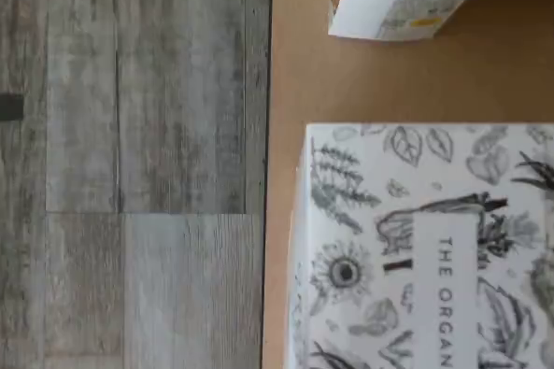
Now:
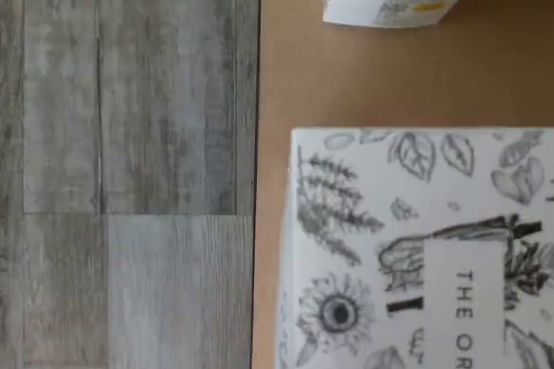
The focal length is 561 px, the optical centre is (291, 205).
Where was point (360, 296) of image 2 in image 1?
[361, 259]
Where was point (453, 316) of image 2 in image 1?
[436, 274]
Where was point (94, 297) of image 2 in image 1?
[112, 291]
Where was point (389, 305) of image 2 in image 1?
[385, 266]
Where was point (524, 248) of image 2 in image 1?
[493, 220]
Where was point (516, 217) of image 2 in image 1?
[486, 194]
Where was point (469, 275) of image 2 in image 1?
[449, 241]
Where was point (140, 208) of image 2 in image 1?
[155, 208]
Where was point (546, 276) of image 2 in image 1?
[511, 242]
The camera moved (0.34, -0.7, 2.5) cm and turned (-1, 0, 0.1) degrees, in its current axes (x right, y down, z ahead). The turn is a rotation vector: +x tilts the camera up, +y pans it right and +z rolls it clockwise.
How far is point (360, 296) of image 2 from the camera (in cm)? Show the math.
Same point in image 1: (361, 259)
Lens distortion: small
With the camera's turn undone = (361, 259) rotated by (1, 0, -0.1) degrees = (361, 249)
Shift in y = 249 - 296 = -47 px
Pixels from centre = 249 - 205 = 44 px
Depth = (focal length · move down - pixels from centre · move ahead) / shift = (561 · (-0.7) - 44 · 2.5) / (-47) = (-392.7 - 110) / (-47) = -502.7 / (-47) = 10.7 cm
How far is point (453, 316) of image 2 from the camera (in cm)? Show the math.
Same point in image 1: (436, 274)
Lens distortion: small
With the camera's turn undone = (436, 274) rotated by (1, 0, -0.1) degrees = (436, 264)
Shift in y = 264 - 316 = -52 px
Pixels from centre = 264 - 205 = 59 px
Depth = (focal length · move down - pixels from centre · move ahead) / shift = (561 · (-0.7) - 59 · 2.5) / (-52) = (-392.7 - 147.5) / (-52) = -540.2 / (-52) = 10.4 cm
